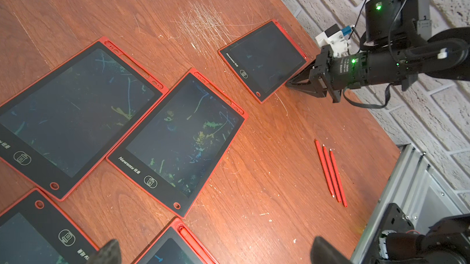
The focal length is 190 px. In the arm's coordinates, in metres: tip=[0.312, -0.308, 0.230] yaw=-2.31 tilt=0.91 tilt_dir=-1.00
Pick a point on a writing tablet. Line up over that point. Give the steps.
Writing tablet: pixel (52, 131)
Going straight down, the gripper lands at: (172, 227)
Offset right in the image ≈ -0.176 m
Offset up in the image ≈ 0.116 m
Image right, in the arm's axes = (cos(yaw), sin(yaw)) = (cos(-2.31), sin(-2.31)) = (-0.674, -0.739)
Image up, in the arm's axes = (-sin(yaw), cos(yaw)) = (0.739, -0.674)
Move = offset right · image right + offset up · image up = -0.176 · (-0.674, -0.739) + 0.116 · (0.739, -0.674) = (0.204, 0.052) m
New position = tip + move = (0.312, -0.308) + (0.204, 0.052) = (0.516, -0.256) m
Length of the move = √(0.204² + 0.052²) = 0.211 m
Lined up to begin with (within 0.02 m)? 0.211 ≥ 0.02, so no
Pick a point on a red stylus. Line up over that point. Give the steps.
Red stylus: pixel (332, 155)
Going straight down, the gripper lands at: (172, 227)
Offset right in the image ≈ 0.337 m
Offset up in the image ≈ 0.132 m
Image right, in the arm's axes = (cos(yaw), sin(yaw)) = (cos(-2.31), sin(-2.31)) = (-0.674, -0.739)
Image up, in the arm's axes = (-sin(yaw), cos(yaw)) = (0.739, -0.674)
Move = offset right · image right + offset up · image up = 0.337 · (-0.674, -0.739) + 0.132 · (0.739, -0.674) = (-0.130, -0.338) m
New position = tip + move = (0.312, -0.308) + (-0.130, -0.338) = (0.182, -0.646) m
Length of the move = √((-0.130)² + (-0.338)²) = 0.362 m
Lined up to begin with (within 0.02 m)? 0.362 ≥ 0.02, so no
